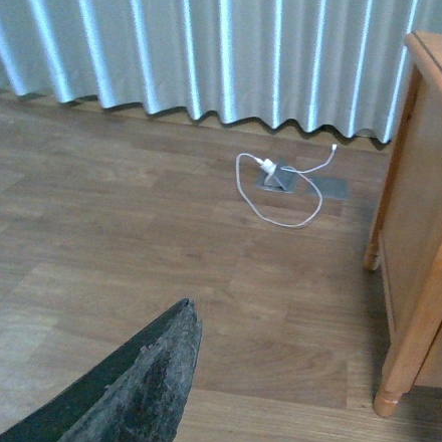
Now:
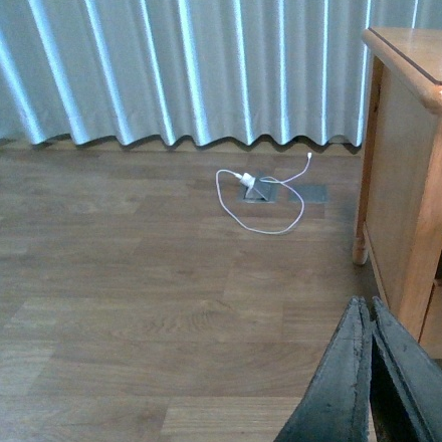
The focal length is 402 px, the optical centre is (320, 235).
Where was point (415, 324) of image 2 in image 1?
[419, 352]
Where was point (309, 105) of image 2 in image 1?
[340, 96]
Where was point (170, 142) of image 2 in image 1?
[195, 115]
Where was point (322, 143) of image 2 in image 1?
[349, 135]
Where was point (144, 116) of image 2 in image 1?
[172, 87]
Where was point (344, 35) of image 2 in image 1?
[385, 27]
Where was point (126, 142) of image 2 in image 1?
[152, 111]
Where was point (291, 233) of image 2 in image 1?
[305, 228]
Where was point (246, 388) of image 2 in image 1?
[240, 385]
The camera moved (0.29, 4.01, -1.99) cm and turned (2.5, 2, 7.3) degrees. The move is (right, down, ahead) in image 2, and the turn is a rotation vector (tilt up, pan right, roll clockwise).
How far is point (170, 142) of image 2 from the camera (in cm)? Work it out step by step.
In image 1: (195, 115)
Lens distortion: small
With the camera's turn undone = (195, 115) rotated by (-2.5, -2, -7.3) degrees = (168, 150)
Shift in y = 150 - 142 = 8 px, too small to triangulate
Depth ≈ 146.1 cm
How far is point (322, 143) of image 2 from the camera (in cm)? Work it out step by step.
In image 1: (349, 135)
Lens distortion: small
With the camera's turn undone = (349, 135) rotated by (-2.5, -2, -7.3) degrees = (323, 152)
Shift in y = 152 - 143 = 9 px, too small to triangulate
Depth ≈ 152.1 cm
